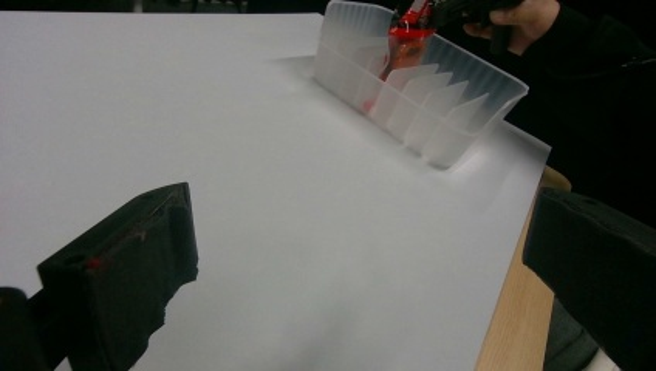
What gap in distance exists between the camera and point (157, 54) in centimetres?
35.7

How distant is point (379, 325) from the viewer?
7.99 inches

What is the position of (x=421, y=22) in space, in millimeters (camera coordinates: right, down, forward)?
(106, -186, 379)

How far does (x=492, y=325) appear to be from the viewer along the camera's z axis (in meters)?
0.253

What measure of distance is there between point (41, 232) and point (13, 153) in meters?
0.070

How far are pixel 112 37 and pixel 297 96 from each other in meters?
0.205

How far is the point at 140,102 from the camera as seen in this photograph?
28.8cm

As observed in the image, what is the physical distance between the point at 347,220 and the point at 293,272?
6.9 cm

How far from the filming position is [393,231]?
27.1 centimetres

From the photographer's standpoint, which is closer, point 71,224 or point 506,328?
point 71,224

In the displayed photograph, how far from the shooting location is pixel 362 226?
0.263 meters

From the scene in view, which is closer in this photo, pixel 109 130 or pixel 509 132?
pixel 109 130

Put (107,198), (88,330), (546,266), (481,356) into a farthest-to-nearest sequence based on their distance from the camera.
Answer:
(481,356) → (107,198) → (546,266) → (88,330)

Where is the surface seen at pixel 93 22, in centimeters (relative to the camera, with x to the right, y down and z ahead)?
(-25.7, -17.9, 36.5)

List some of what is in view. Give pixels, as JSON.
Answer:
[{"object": "thin dividers", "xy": [432, 85]}]

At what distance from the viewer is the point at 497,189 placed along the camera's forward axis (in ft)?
1.237

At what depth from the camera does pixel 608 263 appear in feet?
0.216

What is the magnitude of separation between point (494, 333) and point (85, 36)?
1.518 feet
